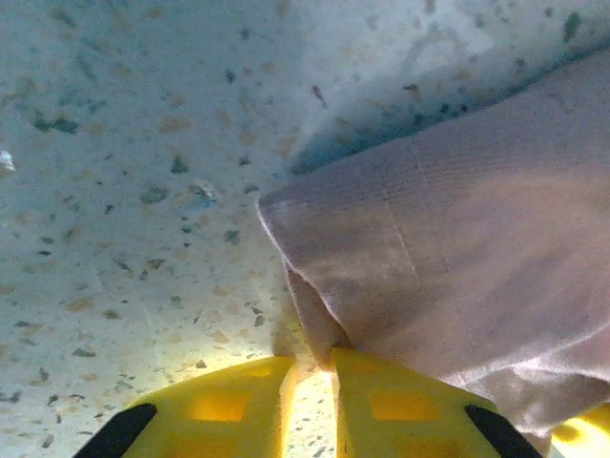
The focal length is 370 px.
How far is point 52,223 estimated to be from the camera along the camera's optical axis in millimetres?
55

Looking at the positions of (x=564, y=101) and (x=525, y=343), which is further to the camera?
(x=525, y=343)

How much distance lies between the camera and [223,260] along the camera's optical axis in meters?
0.067

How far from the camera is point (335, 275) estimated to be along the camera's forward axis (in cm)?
7.2

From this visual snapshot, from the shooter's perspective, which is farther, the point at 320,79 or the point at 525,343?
the point at 525,343

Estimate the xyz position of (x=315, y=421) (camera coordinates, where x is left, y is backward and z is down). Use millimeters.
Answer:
(-3, -104, 54)

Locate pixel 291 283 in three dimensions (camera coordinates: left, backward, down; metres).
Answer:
(0.003, -0.073, 0.011)

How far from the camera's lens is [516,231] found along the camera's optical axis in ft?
0.254

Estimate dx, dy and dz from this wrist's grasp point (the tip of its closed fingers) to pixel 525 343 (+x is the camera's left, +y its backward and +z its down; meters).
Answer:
(-0.055, 0.000, -0.005)

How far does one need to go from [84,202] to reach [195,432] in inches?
1.53

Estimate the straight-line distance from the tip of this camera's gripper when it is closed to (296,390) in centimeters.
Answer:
0.8

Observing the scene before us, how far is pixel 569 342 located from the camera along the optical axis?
0.320 feet

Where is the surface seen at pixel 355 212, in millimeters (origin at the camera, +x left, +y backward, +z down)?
(-9, -63, -3)

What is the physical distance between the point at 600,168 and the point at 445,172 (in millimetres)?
35

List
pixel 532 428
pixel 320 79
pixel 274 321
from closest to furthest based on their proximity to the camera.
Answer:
pixel 320 79, pixel 274 321, pixel 532 428

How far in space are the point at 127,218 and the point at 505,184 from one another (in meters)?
0.066

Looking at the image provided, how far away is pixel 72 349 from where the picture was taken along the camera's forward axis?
0.068 meters

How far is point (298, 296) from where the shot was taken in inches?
2.96

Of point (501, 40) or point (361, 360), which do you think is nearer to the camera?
point (501, 40)

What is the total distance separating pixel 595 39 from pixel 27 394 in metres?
0.122

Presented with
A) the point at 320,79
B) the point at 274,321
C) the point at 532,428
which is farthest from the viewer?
the point at 532,428

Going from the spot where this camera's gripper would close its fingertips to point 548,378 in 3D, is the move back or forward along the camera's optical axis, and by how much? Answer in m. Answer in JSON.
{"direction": "forward", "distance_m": 0.028}

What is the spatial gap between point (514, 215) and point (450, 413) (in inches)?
1.59

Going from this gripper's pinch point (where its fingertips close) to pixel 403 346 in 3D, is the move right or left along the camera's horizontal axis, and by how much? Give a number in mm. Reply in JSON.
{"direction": "right", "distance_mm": 22}

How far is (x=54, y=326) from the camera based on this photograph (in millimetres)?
64

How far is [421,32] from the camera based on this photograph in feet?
0.178
